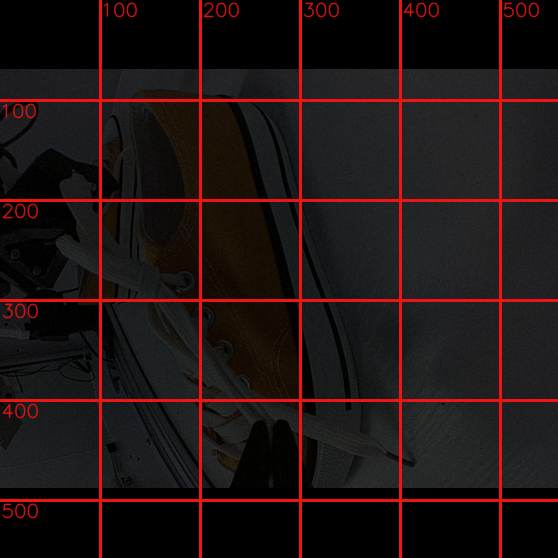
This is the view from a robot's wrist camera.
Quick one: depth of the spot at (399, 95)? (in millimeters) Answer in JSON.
{"answer_mm": 102}
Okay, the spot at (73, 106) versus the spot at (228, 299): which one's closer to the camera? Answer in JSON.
{"answer": "spot at (228, 299)"}
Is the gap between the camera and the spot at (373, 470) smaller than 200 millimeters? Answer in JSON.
{"answer": true}
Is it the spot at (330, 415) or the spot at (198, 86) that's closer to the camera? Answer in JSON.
{"answer": "spot at (330, 415)"}
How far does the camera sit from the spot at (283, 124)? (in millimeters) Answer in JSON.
{"answer_mm": 152}
